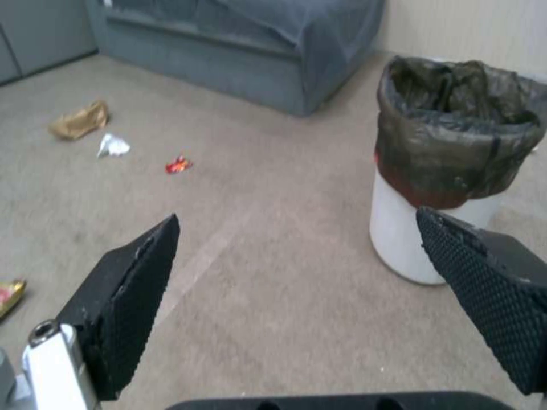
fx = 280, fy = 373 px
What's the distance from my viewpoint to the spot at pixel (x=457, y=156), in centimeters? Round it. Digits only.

39

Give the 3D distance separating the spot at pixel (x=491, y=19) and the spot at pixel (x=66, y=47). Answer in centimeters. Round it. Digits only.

219

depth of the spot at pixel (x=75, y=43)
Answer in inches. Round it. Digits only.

63

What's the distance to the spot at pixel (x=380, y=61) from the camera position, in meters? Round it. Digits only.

1.47

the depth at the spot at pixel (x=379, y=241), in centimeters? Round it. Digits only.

58

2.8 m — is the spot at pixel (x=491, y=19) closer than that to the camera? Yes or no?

yes

